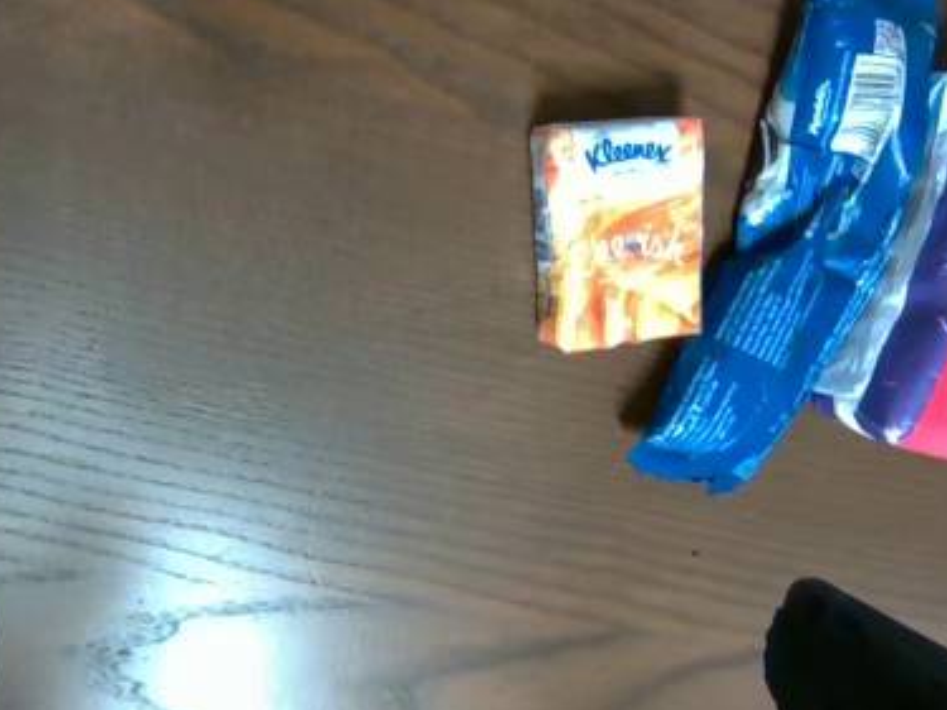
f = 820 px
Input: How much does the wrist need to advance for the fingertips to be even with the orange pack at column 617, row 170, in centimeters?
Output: 18.5
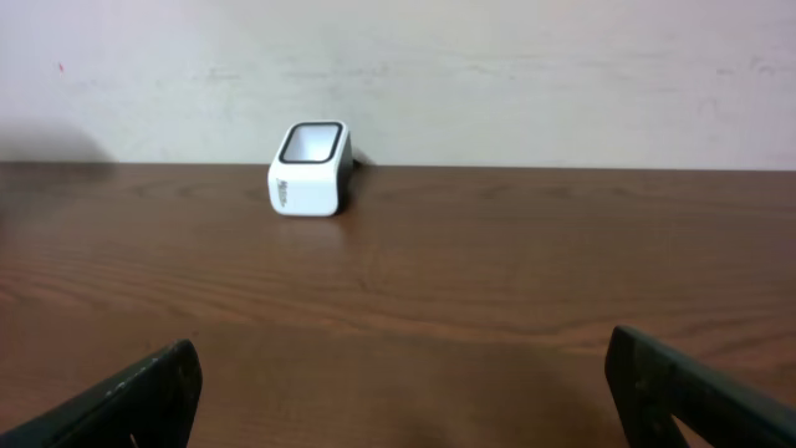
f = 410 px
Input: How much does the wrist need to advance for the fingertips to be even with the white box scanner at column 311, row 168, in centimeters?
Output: 38.3
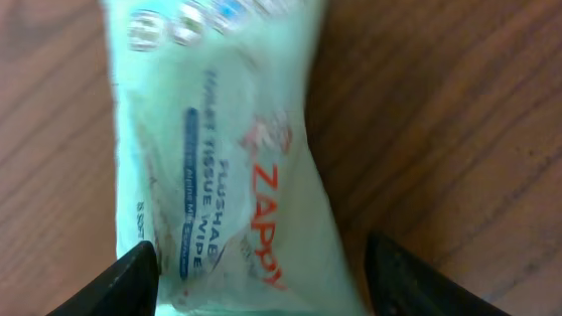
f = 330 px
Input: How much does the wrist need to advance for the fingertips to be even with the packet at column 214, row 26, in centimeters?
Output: 3.3
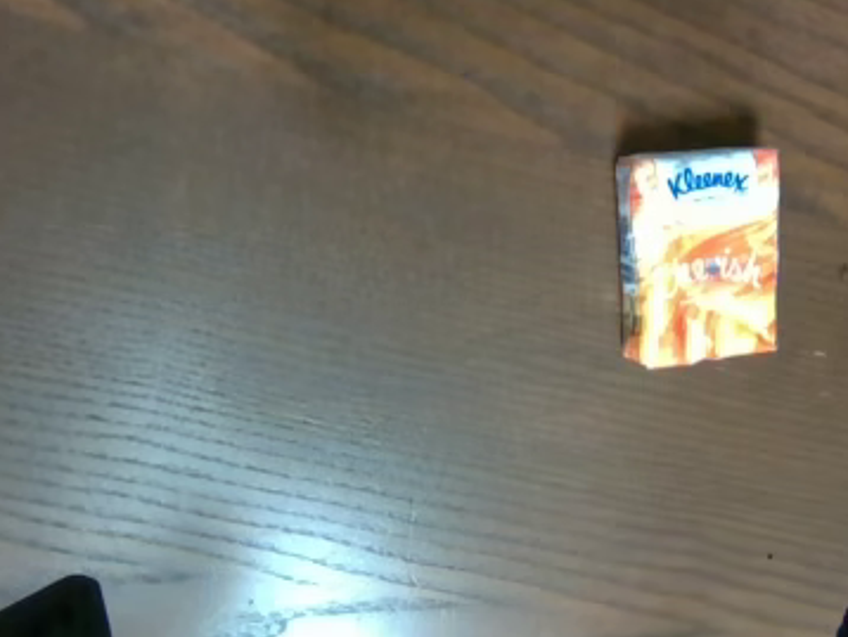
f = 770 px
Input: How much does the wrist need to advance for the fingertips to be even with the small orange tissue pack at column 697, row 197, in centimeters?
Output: 18.7
